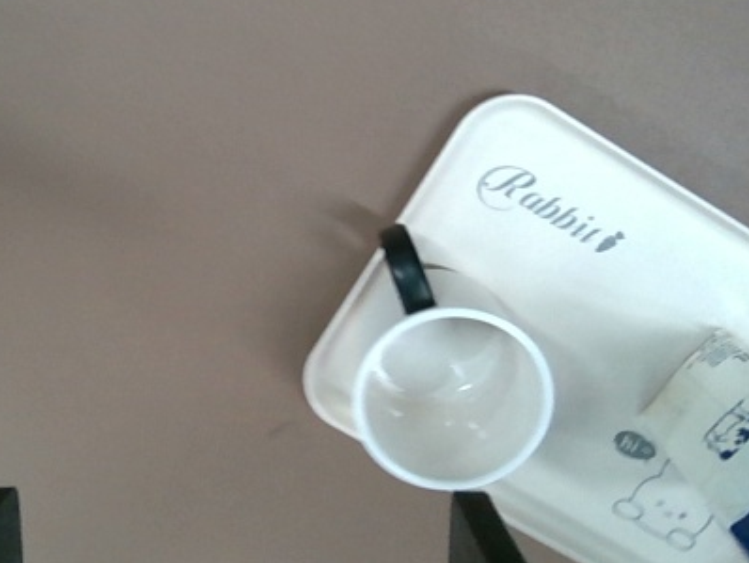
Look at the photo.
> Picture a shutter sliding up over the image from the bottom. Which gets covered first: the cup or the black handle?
the cup
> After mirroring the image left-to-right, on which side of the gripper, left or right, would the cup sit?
left
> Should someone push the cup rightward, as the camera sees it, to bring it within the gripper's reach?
no
